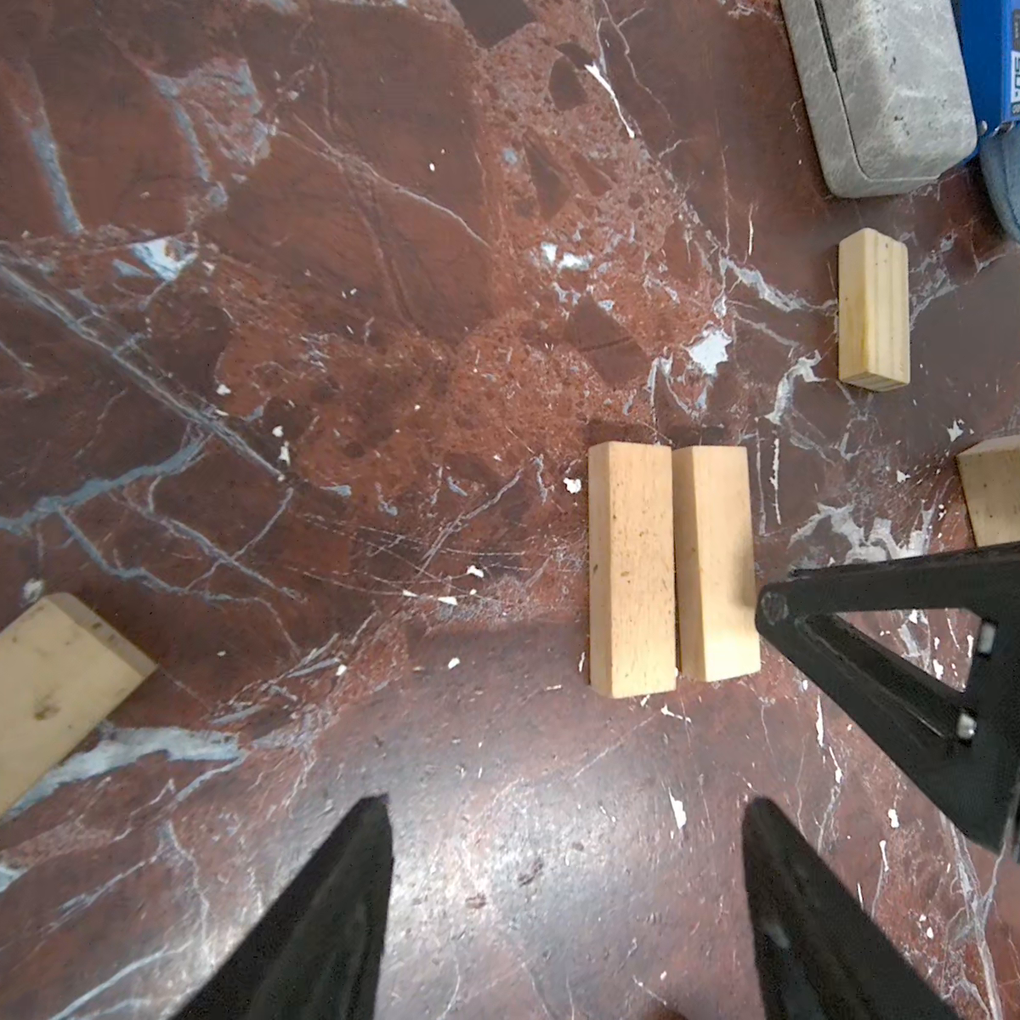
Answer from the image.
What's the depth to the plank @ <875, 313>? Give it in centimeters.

Approx. 24.4 centimeters

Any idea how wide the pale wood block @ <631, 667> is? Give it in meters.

Approx. 0.028 meters

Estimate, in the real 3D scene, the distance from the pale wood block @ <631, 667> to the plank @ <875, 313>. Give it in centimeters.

Approx. 17.9 centimeters

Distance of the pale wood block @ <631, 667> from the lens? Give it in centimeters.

Approx. 18.0 centimeters

